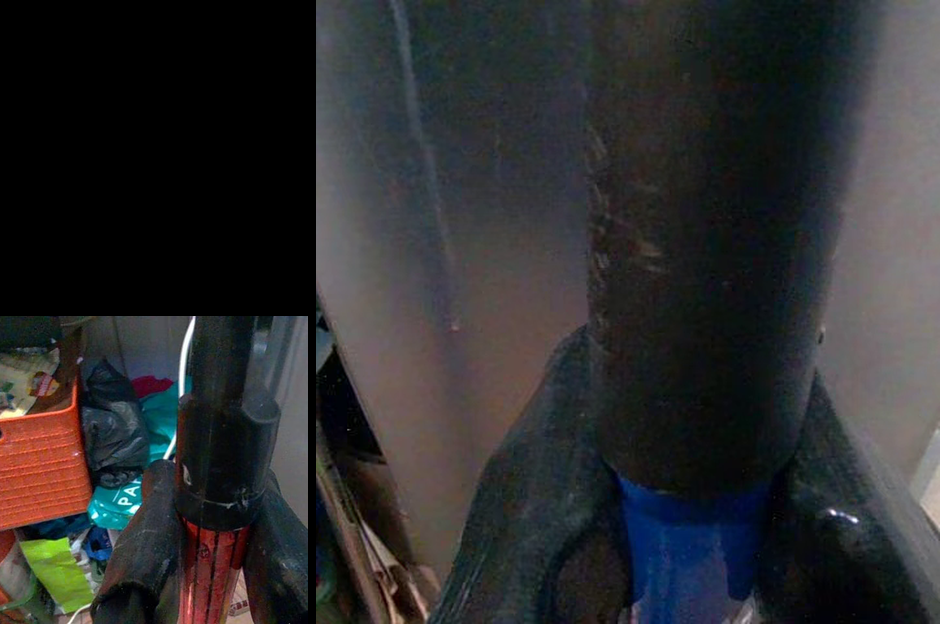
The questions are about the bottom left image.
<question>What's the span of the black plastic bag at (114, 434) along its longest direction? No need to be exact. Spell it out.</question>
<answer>twenty-three centimetres</answer>
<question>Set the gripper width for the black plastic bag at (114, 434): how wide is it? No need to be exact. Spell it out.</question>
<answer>ten centimetres</answer>
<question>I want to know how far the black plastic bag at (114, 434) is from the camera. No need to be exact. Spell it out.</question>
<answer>forty-two centimetres</answer>
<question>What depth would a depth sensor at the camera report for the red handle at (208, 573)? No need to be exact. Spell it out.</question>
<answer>eight centimetres</answer>
